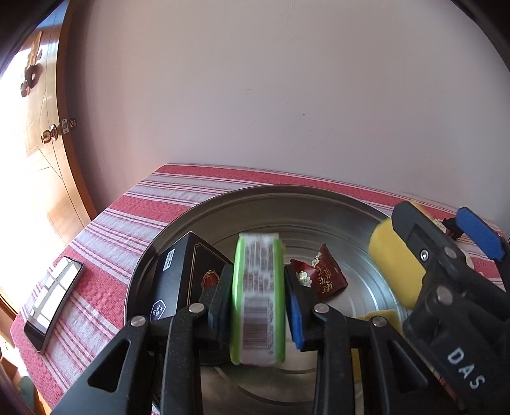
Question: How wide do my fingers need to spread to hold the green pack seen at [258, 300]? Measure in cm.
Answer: That'd be about 2.5 centimeters.

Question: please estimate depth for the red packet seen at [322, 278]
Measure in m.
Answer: Looks like 0.161 meters.

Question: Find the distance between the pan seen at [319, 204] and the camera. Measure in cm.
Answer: Its depth is about 22.3 centimeters.

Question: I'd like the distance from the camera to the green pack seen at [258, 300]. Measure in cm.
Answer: 8.5 centimeters or so.

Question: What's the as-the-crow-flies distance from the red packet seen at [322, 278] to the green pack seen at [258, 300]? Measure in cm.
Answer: That's roughly 9.6 centimeters.

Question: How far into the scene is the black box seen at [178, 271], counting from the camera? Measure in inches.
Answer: The depth is 4.7 inches.

